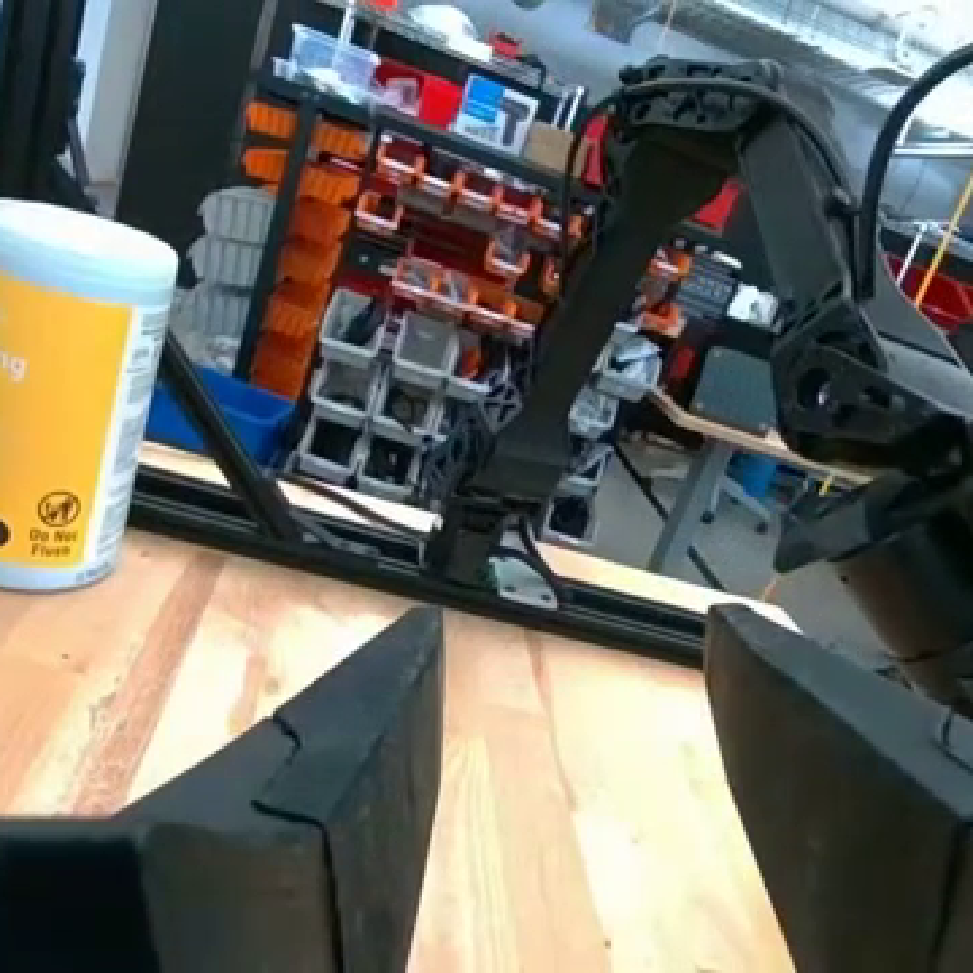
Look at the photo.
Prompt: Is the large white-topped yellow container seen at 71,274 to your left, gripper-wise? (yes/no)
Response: yes

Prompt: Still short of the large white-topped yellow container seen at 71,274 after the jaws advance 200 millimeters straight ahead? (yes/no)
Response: yes

